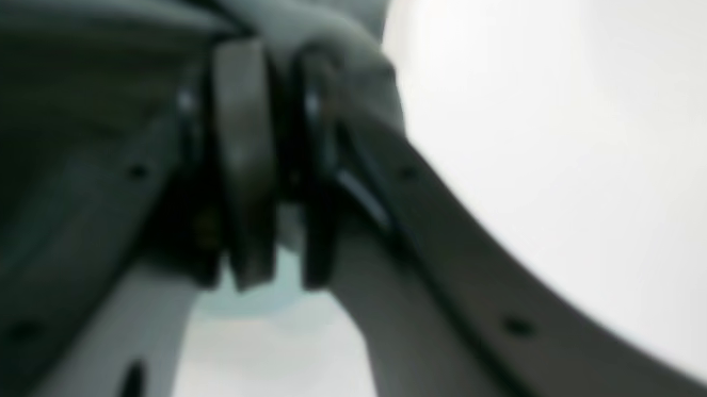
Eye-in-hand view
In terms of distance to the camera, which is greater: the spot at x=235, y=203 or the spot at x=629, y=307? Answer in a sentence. As for the spot at x=235, y=203 and the spot at x=629, y=307, the farther away is the spot at x=629, y=307.
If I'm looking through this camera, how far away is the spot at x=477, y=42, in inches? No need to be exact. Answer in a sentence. The depth of the spot at x=477, y=42 is 9 inches.
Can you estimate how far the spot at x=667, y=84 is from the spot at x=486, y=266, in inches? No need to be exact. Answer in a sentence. The 3D distance between the spot at x=486, y=266 and the spot at x=667, y=84 comes to 9 inches.
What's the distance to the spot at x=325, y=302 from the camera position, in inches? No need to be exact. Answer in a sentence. Along the camera's viewing axis, the spot at x=325, y=302 is 8 inches out.
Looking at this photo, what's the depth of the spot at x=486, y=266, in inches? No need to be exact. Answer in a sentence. Relative to the camera, the spot at x=486, y=266 sits at a depth of 3 inches.
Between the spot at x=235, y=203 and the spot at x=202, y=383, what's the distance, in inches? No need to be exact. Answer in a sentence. The direct distance between the spot at x=235, y=203 and the spot at x=202, y=383 works out to 5 inches.
